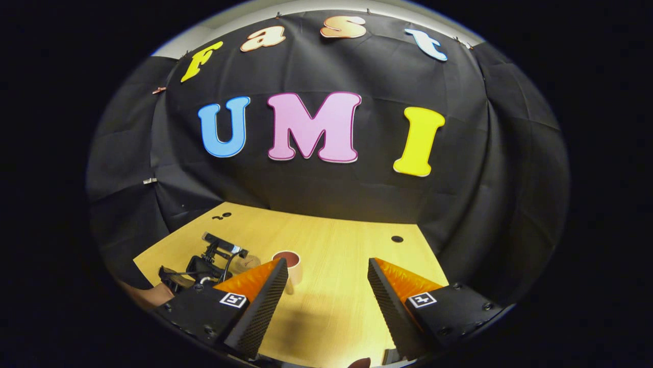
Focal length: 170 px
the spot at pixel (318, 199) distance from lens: 70.2 cm
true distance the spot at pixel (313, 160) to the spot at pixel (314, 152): 3.9 cm
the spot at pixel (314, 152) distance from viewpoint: 60.6 cm
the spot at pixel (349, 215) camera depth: 71.4 cm
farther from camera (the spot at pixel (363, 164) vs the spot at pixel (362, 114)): The spot at pixel (363, 164)
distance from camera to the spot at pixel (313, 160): 62.3 cm
